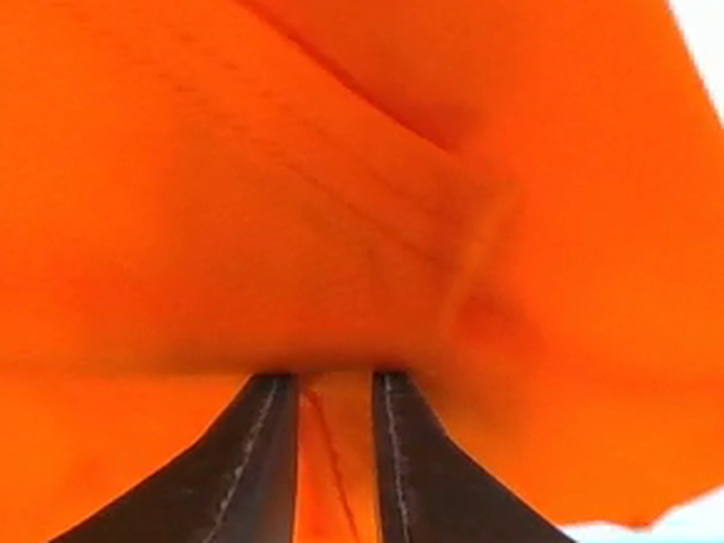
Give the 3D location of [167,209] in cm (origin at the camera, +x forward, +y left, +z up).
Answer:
(14.5, 2.9, 0.9)

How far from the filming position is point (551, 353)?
0.155 m

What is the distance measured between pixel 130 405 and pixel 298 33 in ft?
0.216

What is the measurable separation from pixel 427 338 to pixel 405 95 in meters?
0.038

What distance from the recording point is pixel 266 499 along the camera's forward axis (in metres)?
0.102

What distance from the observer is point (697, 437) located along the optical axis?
16.6 cm

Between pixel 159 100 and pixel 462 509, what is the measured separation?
78mm

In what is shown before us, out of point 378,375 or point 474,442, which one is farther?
point 474,442

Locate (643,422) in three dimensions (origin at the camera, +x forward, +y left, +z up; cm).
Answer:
(16.2, -4.7, -2.5)

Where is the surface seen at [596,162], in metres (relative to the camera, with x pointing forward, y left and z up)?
(0.146, -0.035, 0.016)

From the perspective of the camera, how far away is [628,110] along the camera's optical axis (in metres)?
0.144

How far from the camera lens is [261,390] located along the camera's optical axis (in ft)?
0.423

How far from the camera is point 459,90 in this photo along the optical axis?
5.63 inches

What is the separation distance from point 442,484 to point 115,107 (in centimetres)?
7.6

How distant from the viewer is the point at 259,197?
145mm

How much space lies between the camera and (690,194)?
14.9 centimetres

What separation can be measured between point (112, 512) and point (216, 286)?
2.48 inches

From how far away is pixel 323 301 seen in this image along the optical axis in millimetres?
151

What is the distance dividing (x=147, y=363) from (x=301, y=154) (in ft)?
0.139

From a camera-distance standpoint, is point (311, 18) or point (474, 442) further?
point (474, 442)
